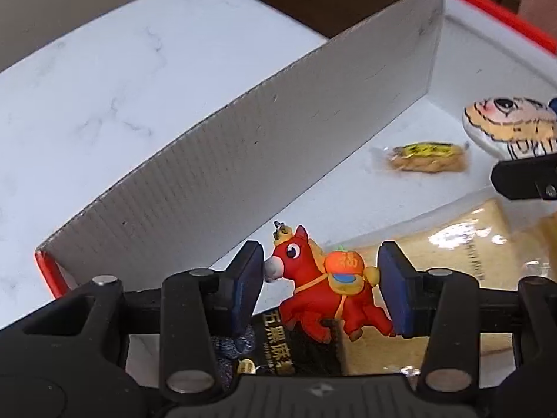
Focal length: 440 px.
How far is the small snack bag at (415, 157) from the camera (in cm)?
31.0
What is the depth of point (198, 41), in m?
0.401
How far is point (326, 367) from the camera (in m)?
0.202
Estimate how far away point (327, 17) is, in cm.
167.4
